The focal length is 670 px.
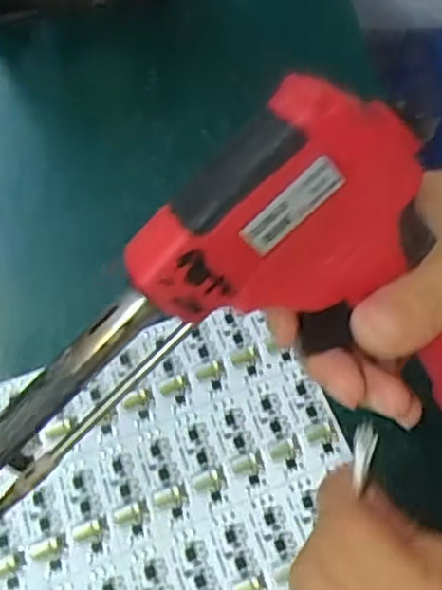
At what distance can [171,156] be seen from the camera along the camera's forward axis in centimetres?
38.6

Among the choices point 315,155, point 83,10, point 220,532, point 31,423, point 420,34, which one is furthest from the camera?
point 420,34

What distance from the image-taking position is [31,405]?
0.213 m

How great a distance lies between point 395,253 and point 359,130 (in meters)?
0.044

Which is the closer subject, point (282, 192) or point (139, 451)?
point (282, 192)

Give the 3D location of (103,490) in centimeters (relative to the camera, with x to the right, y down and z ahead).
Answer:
(-5.1, 8.6, 30.6)

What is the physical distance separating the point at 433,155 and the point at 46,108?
885 mm

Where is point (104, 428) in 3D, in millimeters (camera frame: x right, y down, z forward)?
(-53, 61, 318)

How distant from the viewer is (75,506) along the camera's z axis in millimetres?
304

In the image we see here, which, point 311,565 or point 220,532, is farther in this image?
point 220,532

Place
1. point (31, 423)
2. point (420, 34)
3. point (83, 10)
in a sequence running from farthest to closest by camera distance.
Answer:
point (420, 34) → point (83, 10) → point (31, 423)

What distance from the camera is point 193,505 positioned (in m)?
0.301

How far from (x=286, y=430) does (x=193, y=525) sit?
0.191ft

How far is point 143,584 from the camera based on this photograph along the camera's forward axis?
0.951 feet

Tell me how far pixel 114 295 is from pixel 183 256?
0.161 meters

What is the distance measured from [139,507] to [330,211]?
6.62 inches

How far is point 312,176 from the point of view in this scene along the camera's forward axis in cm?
19.2

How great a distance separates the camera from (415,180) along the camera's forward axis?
0.679 ft

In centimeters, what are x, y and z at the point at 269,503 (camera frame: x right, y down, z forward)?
(2.2, 9.1, 30.0)

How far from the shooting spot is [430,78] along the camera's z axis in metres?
0.949

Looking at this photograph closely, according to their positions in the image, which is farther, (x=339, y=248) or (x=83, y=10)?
(x=83, y=10)

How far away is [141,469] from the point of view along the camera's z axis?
0.309 meters
